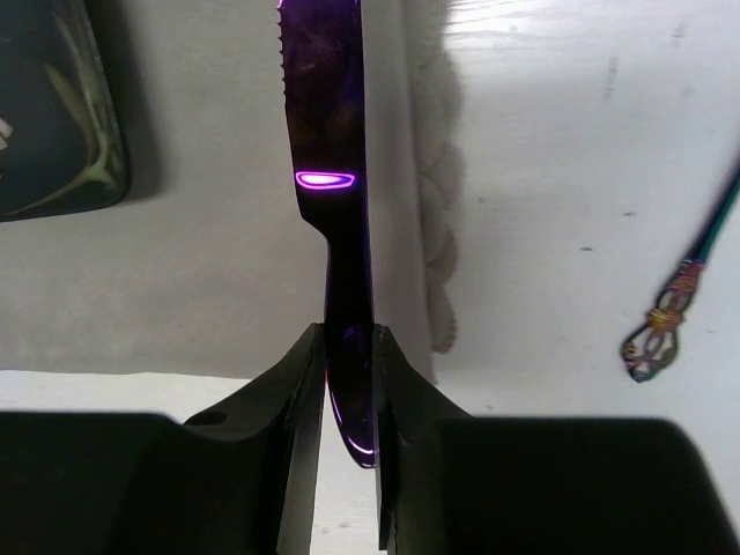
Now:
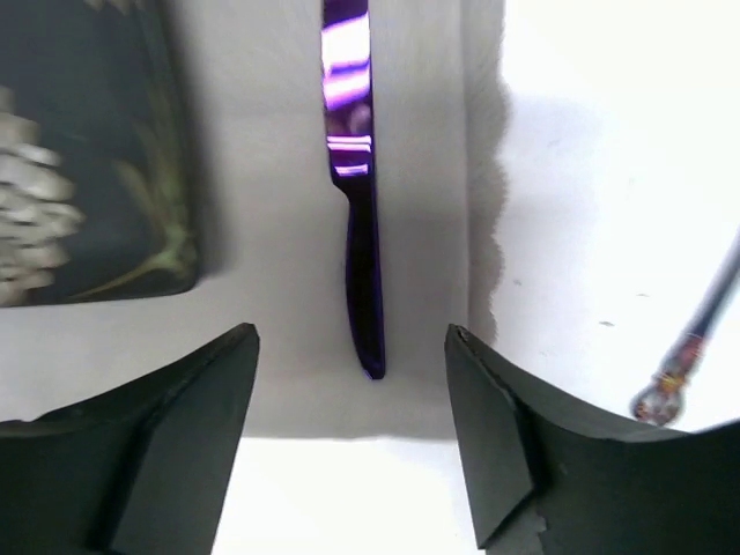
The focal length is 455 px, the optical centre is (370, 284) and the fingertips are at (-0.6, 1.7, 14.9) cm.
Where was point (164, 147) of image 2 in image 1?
[82, 40]
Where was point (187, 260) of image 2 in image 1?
[112, 169]
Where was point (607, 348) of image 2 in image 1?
[591, 278]
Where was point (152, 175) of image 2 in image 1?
[79, 78]
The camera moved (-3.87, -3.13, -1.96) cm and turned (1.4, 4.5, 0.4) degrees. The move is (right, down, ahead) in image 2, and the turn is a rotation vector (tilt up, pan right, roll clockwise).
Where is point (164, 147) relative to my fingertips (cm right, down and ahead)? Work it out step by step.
Same point in image 1: (82, 40)
Lens distortion: small
Corrected for the turn = (82, 40) rotated by (-1.4, -4.5, -0.4) degrees = (32, 43)
Shift in x = 32 - 164 = -132 px
Pixels from centre = 32 - 370 = -338 px
Depth = (focal length * move right - pixels from centre * move ahead) / shift = (455 * (-3.87) - (-338) * (-1.96)) / (-132) = (-1760.85 - 662.48) / (-132) = -2423.33 / (-132) = 18.4 cm
Right of the camera = (x - centre x) * depth / focal length = (164 - 370) * 18.4 / 455 = -8.3 cm
Down from the camera = (y - centre y) * depth / focal length = (147 - 284) * 18.4 / 455 = -5.5 cm
From the fingertips = (right, down, depth) - fingertips = (-8.3, -5.5, 18.4) - (-0.6, 1.7, 14.9) = (-7.7, -7.2, 3.5) cm
Would closing now pinch that exact spot? no
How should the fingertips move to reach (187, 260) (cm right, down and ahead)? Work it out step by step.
Same point in image 1: (112, 169)
Lens distortion: small
Corrected for the turn = (112, 169) rotated by (-1.4, -4.5, -0.4) degrees = (63, 177)
Shift in x = 63 - 187 = -124 px
Pixels from centre = 63 - 370 = -307 px
Depth = (focal length * move right - pixels from centre * move ahead) / shift = (455 * (-3.87) - (-307) * (-1.96)) / (-124) = (-1760.85 - 601.72) / (-124) = -2362.57 / (-124) = 19.1 cm
Right of the camera = (x - centre x) * depth / focal length = (187 - 370) * 19.1 / 455 = -7.7 cm
Down from the camera = (y - centre y) * depth / focal length = (260 - 284) * 19.1 / 455 = -1.0 cm
From the fingertips = (right, down, depth) - fingertips = (-7.7, -1.0, 19.1) - (-0.6, 1.7, 14.9) = (-7.1, -2.7, 4.2) cm
Would closing now pinch that exact spot? no
